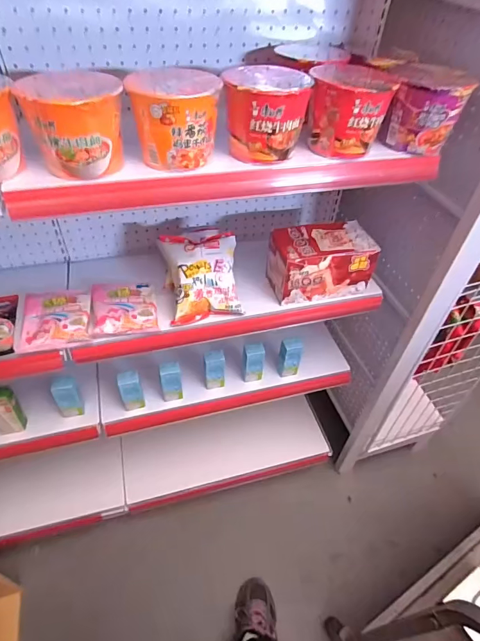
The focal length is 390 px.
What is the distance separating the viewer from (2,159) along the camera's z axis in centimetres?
51.7

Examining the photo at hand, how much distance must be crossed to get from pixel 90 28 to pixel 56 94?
0.254 meters

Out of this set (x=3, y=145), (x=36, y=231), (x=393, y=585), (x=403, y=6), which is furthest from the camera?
(x=393, y=585)

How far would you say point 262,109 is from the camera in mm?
539

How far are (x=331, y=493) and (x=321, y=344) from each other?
1.992 feet

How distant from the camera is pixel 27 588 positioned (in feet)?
4.067

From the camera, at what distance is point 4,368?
0.890m

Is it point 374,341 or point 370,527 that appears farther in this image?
point 370,527

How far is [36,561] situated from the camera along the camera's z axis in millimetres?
1260

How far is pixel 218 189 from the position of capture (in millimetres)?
648

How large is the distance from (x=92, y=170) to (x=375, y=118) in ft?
1.385

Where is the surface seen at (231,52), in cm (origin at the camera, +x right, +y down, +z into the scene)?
(-1.5, -50.2, 73.7)

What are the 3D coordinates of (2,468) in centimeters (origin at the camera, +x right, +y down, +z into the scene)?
(-78.4, 48.8, 129.6)

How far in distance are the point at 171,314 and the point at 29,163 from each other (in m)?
0.366

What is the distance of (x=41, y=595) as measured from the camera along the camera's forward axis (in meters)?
1.259

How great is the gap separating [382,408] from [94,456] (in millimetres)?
961

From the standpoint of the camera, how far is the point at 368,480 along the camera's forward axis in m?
1.406

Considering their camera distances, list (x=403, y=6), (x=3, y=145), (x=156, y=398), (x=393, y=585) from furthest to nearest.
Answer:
(x=393, y=585) → (x=156, y=398) → (x=403, y=6) → (x=3, y=145)

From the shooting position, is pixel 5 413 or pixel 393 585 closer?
pixel 5 413

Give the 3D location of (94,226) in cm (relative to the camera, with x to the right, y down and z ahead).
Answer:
(-33.5, -21.7, 90.5)

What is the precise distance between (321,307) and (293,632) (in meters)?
1.119

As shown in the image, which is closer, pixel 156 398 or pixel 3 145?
pixel 3 145

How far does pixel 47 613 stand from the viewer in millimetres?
1257
